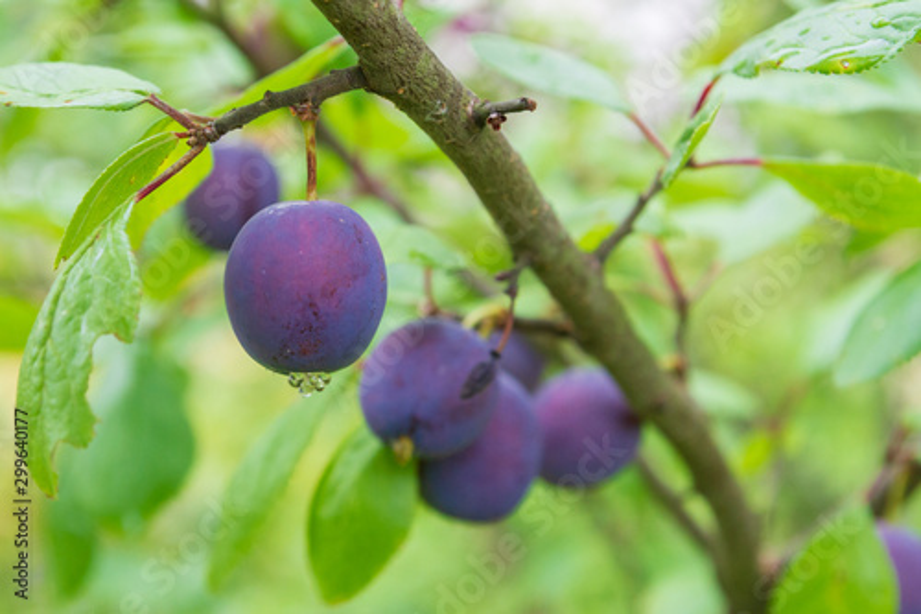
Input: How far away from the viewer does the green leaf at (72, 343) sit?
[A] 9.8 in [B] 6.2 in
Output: A
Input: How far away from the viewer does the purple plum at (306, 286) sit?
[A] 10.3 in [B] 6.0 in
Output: A
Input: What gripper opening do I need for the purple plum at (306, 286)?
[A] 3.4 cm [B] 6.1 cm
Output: A
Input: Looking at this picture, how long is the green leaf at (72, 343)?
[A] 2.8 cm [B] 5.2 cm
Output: B
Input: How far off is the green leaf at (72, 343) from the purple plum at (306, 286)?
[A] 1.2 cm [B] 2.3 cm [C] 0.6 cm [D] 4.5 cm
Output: D
